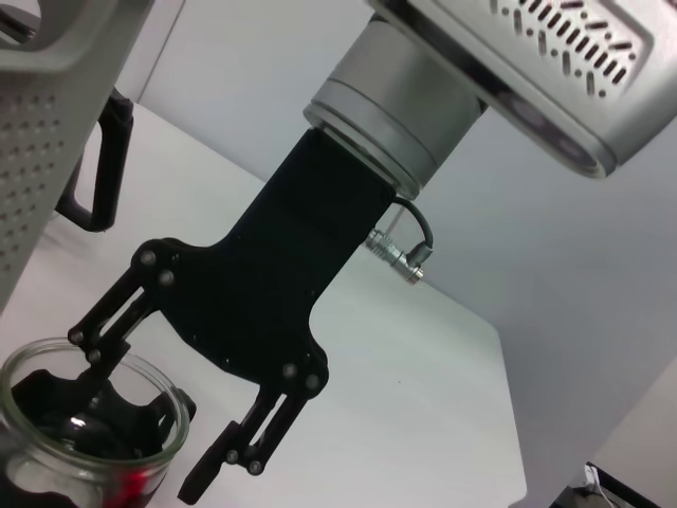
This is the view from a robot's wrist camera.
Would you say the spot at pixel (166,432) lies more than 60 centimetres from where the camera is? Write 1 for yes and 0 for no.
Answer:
0
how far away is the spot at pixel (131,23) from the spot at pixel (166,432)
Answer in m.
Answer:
Around 0.168 metres
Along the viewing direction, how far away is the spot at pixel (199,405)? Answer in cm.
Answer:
Around 36.5 centimetres
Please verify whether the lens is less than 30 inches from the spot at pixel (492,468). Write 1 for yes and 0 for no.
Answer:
1
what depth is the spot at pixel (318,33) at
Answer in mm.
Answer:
Around 839 millimetres
